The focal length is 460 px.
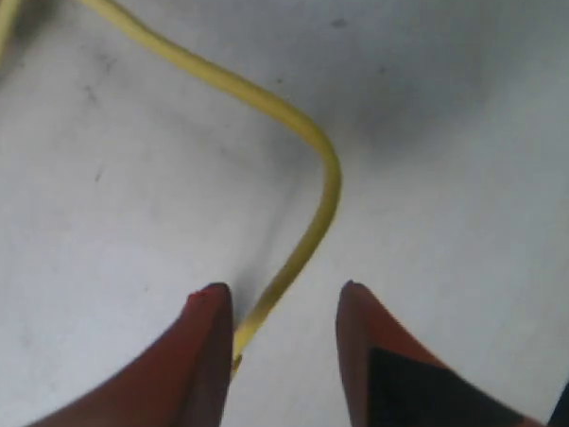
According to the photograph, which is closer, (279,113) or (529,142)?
(279,113)

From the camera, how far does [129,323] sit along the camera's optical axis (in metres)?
0.171

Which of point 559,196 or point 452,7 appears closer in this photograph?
point 452,7

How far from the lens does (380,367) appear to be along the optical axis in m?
0.080

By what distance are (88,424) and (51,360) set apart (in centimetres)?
12.4

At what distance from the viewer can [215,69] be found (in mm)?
156

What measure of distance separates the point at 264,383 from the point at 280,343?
0.055 feet

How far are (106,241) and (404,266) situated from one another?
0.112 metres

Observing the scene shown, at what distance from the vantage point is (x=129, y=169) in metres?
0.161

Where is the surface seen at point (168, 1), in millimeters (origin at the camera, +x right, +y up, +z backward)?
(-39, 71, -153)

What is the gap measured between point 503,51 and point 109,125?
0.480 feet

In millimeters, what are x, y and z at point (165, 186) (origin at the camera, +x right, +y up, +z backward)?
(-42, 10, -164)

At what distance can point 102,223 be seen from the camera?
163 millimetres

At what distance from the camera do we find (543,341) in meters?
0.200

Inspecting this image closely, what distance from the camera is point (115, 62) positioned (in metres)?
0.154

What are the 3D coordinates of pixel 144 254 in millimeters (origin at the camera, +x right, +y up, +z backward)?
(-50, -15, -167)

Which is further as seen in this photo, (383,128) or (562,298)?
(562,298)

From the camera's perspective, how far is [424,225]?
7.18 inches

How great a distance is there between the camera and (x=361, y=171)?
17.4 centimetres

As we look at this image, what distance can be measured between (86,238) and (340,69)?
0.108m

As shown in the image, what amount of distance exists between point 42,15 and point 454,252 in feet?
0.557
